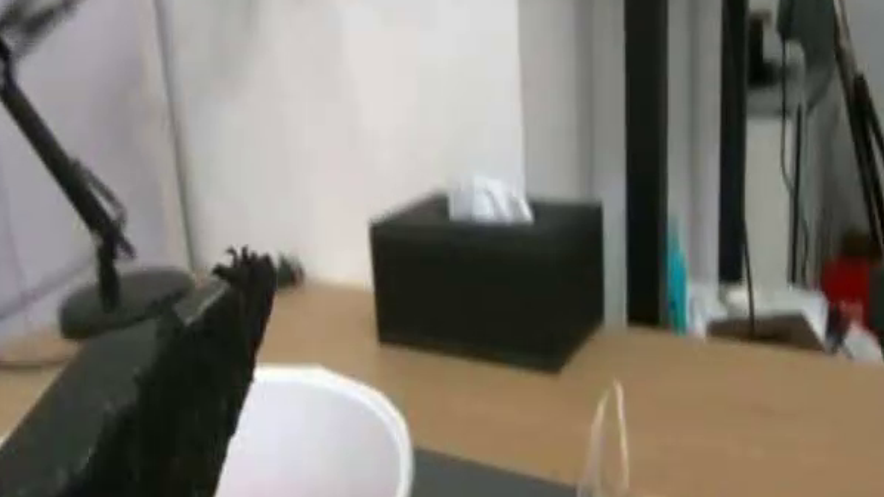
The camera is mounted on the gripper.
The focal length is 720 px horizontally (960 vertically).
### How much distance separates the camera from the black tissue box located at (493, 292)?
25.9 inches

### length the black tissue box located at (493, 292) please
8.9 inches

